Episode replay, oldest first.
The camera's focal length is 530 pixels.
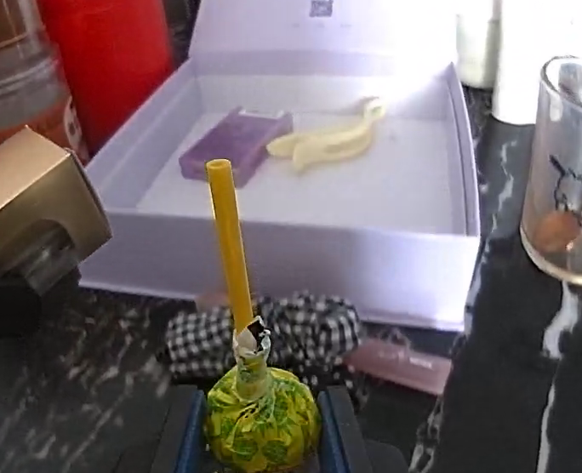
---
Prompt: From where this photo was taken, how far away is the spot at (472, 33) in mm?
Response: ~428 millimeters.

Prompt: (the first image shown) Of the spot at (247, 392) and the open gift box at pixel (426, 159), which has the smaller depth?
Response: The spot at (247, 392).

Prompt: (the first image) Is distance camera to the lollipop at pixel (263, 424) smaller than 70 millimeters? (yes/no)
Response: No.

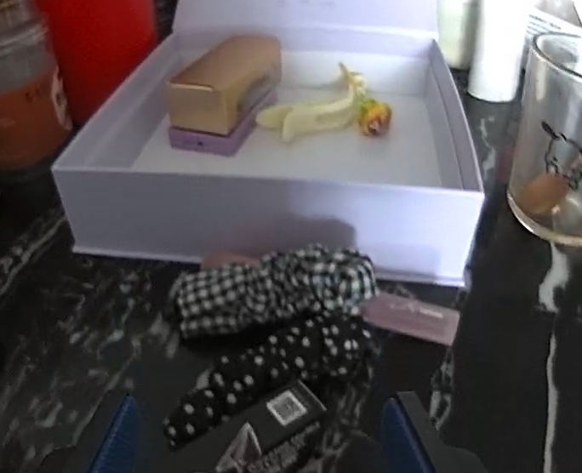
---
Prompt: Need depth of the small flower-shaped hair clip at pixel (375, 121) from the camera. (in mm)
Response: ~364 millimeters.

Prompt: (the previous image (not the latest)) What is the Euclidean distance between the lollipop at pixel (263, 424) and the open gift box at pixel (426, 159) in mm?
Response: ~303 millimeters.

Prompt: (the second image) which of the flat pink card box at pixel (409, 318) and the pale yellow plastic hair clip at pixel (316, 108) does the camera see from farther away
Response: The pale yellow plastic hair clip.

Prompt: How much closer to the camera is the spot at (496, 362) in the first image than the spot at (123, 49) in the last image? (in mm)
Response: 136 millimeters.

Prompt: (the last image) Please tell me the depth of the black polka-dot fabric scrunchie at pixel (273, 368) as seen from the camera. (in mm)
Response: ~204 millimeters.

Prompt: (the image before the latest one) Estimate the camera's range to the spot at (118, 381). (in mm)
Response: ~244 millimeters.

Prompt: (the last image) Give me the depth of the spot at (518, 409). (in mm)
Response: ~209 millimeters.

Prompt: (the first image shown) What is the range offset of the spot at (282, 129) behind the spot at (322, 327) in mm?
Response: ~190 millimeters.

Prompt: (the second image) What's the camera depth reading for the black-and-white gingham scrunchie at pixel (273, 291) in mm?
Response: ~229 millimeters.

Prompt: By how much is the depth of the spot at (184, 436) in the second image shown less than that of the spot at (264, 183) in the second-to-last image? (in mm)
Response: 176 millimeters.

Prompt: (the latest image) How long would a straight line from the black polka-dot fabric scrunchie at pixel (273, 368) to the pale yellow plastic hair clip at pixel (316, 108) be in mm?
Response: ~219 millimeters.

